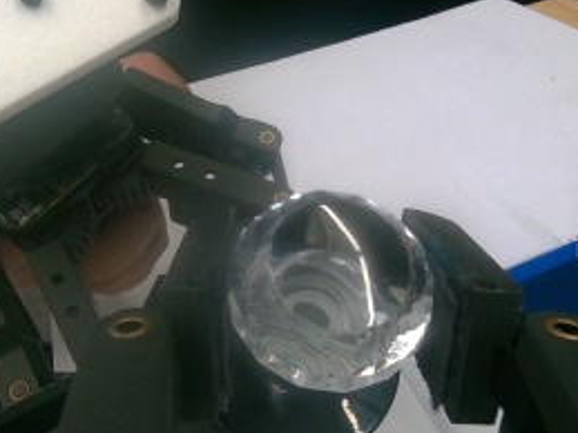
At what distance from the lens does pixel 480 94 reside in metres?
0.399

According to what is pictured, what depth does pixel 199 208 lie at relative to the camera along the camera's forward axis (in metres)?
0.161

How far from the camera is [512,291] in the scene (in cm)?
7.6

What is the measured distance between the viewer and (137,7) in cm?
9.7

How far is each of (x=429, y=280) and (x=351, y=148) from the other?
28.2cm

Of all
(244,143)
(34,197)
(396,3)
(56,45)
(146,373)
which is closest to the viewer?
(146,373)

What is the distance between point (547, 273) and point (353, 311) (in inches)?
7.84

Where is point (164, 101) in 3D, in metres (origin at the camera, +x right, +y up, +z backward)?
(-0.039, 0.036, -0.152)

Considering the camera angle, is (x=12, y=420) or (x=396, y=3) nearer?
(x=12, y=420)

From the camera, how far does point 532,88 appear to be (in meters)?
0.399

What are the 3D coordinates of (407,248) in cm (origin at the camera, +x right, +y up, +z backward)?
(2.2, -0.6, -8.9)

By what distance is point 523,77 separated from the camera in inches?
16.19

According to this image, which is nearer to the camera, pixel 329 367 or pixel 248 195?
pixel 329 367

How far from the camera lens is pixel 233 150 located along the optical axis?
16.0 centimetres

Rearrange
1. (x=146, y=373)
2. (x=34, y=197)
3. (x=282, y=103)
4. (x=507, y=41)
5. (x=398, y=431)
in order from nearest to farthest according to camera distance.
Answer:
(x=146, y=373), (x=34, y=197), (x=398, y=431), (x=282, y=103), (x=507, y=41)

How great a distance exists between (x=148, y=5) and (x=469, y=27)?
462mm

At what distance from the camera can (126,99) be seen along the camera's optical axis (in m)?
0.151

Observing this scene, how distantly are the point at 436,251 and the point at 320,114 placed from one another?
1.047 ft

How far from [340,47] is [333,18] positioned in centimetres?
72.1

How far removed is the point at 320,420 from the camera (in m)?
0.096

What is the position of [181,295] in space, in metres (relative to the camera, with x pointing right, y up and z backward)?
(-0.017, -0.013, -0.076)

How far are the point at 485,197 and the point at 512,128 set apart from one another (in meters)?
0.083

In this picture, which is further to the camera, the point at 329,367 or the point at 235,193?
the point at 235,193
